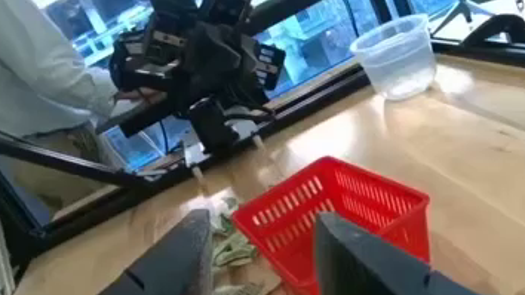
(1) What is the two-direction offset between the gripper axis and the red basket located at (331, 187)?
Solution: right by 9.3 centimeters / down by 14.3 centimeters
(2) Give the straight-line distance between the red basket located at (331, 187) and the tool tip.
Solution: 36.6 centimeters
